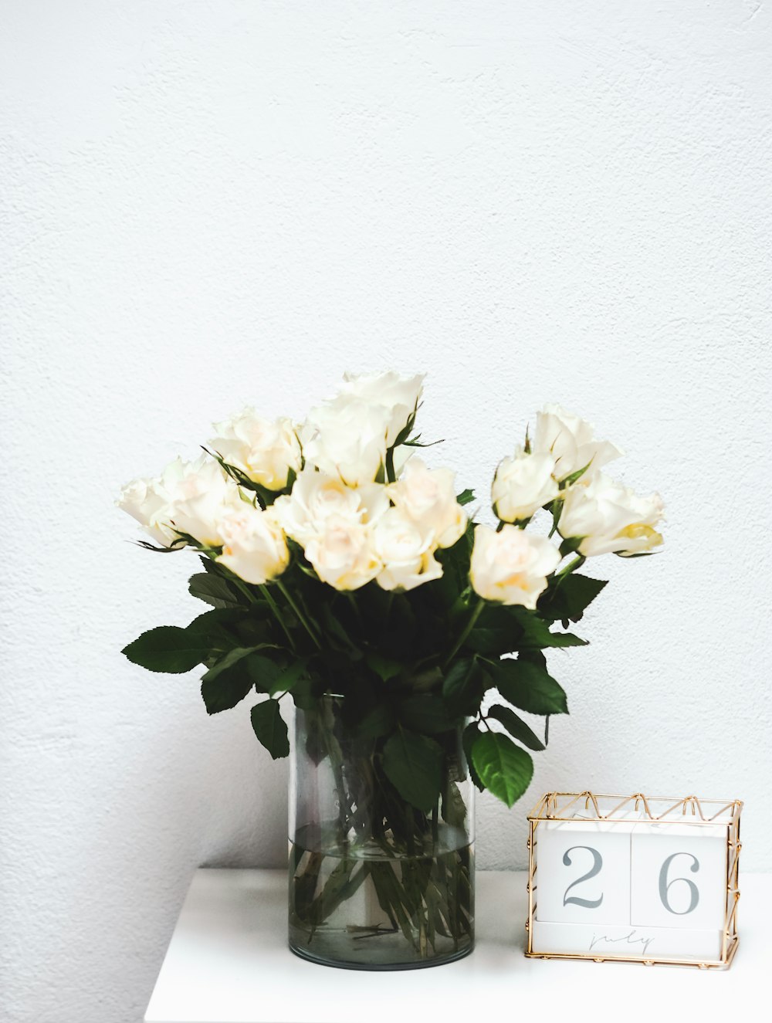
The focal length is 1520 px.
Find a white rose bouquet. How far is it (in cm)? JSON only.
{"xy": [388, 601], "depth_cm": 98.1}
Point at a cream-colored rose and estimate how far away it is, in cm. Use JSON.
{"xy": [326, 503], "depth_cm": 94.0}
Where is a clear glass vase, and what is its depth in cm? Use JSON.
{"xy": [375, 853], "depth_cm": 102.8}
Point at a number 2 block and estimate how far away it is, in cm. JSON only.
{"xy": [583, 872], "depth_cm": 105.8}
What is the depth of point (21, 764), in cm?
124.4
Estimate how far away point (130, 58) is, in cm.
124.9
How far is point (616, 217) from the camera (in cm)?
124.8
